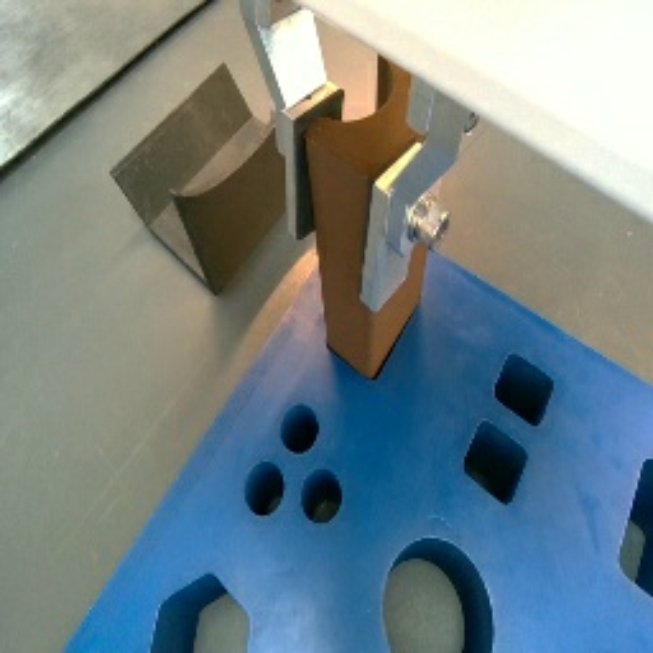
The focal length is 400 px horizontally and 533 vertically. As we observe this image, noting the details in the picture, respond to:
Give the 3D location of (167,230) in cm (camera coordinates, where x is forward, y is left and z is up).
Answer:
(31.3, 11.9, 5.8)

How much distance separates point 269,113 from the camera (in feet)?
1.195

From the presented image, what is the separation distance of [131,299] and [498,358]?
0.251m

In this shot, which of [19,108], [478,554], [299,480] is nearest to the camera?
[478,554]

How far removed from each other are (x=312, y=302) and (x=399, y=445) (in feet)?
0.249

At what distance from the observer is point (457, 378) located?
0.681 ft

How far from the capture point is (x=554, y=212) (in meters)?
0.295

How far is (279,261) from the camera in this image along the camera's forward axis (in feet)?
0.980

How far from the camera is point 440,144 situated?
98mm

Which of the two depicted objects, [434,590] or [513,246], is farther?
[513,246]

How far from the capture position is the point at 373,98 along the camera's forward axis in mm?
361

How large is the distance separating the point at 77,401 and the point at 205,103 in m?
0.199

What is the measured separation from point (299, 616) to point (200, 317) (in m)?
0.172

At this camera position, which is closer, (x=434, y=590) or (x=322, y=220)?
(x=322, y=220)

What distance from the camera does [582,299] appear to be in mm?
265

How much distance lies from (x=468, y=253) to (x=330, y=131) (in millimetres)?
187

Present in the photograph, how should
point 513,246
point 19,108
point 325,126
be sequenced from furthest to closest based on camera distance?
1. point 19,108
2. point 513,246
3. point 325,126

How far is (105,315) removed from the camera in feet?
0.960

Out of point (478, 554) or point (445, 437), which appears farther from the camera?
point (445, 437)

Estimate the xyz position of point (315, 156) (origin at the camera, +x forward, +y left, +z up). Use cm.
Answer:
(13.4, 0.1, 4.3)

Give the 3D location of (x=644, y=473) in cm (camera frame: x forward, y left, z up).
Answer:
(18.6, -15.3, -5.1)

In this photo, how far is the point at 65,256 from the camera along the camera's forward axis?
0.319 meters

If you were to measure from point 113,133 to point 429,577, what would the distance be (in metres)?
0.382
